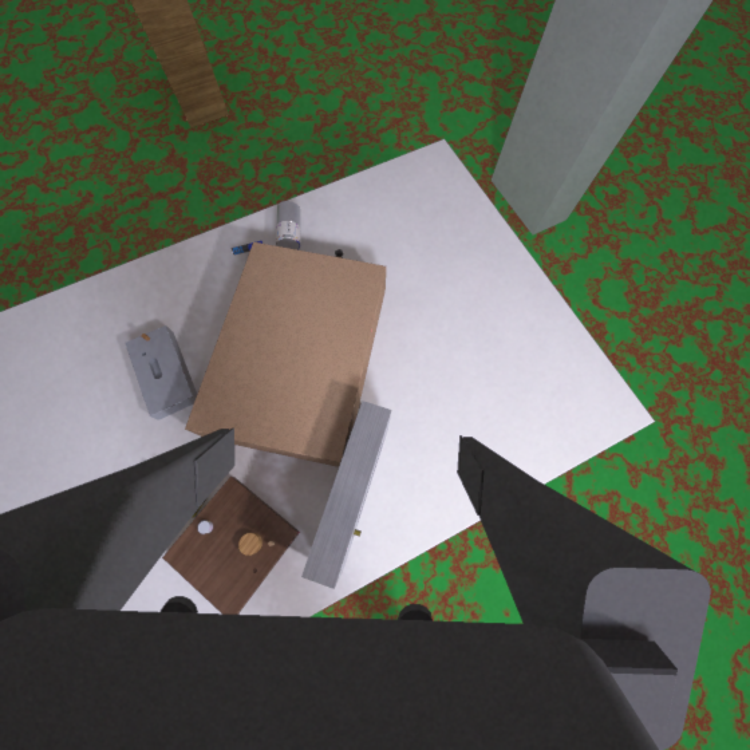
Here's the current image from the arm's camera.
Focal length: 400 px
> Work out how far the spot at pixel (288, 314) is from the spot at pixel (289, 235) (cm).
Around 13.7 cm.
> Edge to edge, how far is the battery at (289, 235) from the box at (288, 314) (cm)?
Around 3.0 cm.
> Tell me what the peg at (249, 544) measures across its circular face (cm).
Around 2.2 cm.
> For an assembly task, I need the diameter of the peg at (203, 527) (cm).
Around 1.2 cm.
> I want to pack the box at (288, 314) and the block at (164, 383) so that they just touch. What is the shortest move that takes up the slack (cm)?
Around 2.4 cm.
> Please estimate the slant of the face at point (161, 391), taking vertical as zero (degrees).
Around 90°.
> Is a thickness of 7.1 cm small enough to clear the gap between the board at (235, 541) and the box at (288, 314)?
Nope.
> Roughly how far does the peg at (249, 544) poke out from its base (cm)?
Around 1.1 cm.
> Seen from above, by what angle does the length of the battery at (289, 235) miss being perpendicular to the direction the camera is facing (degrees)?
Around 87°.
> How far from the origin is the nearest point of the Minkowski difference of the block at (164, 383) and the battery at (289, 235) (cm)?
Around 17.9 cm.
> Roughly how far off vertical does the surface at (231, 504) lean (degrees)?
Around 90°.
